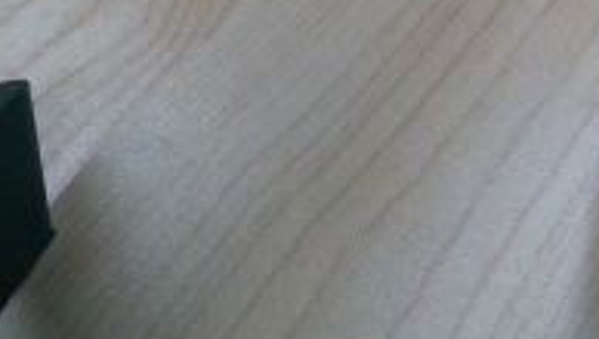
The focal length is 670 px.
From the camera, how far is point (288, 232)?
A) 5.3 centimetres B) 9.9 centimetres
B) 9.9 centimetres
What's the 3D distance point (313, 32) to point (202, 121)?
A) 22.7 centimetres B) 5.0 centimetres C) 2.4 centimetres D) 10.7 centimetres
C) 2.4 centimetres
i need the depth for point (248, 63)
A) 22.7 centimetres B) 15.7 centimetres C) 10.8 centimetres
C) 10.8 centimetres
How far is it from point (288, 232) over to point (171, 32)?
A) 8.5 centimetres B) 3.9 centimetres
B) 3.9 centimetres
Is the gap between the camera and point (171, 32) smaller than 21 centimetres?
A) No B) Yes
B) Yes
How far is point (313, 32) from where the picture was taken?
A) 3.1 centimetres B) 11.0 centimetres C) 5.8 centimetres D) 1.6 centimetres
B) 11.0 centimetres
